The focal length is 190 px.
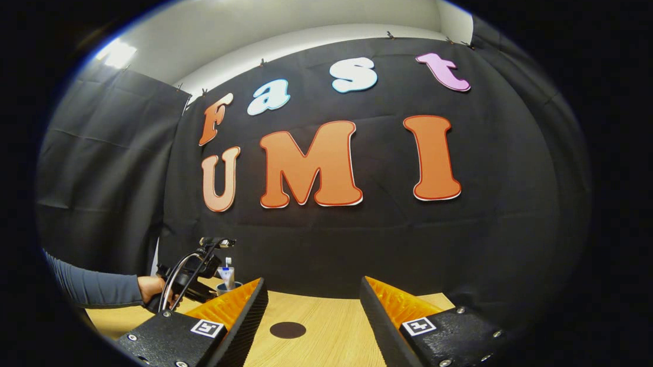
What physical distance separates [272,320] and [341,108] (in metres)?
0.767

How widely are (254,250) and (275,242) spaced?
113 mm

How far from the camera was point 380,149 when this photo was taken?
526mm

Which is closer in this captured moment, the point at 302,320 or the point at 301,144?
the point at 302,320

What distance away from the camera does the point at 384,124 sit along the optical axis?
532mm

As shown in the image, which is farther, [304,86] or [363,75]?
[304,86]

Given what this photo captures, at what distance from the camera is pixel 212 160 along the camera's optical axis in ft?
2.509

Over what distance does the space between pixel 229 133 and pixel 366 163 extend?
0.632m

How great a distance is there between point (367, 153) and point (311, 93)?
352 millimetres

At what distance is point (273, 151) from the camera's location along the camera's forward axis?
0.639m

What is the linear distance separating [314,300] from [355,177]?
475mm

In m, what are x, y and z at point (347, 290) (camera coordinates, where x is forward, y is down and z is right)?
(0.516, 0.389, 0.074)

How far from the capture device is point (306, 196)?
0.577m

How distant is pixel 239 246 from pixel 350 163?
1.784 ft

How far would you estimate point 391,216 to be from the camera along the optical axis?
49.7cm

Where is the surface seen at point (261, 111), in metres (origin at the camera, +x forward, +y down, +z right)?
(0.716, -0.355, -0.268)

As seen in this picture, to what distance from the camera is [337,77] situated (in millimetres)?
622

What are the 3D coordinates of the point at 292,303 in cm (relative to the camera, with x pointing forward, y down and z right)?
(48.7, 43.9, -10.2)

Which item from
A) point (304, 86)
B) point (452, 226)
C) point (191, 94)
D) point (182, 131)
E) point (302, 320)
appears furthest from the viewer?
point (191, 94)

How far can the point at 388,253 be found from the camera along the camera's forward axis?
49.1 centimetres

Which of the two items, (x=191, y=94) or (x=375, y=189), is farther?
(x=191, y=94)

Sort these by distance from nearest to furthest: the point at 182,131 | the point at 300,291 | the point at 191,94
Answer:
the point at 300,291 → the point at 182,131 → the point at 191,94

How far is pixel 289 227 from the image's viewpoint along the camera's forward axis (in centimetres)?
59.0
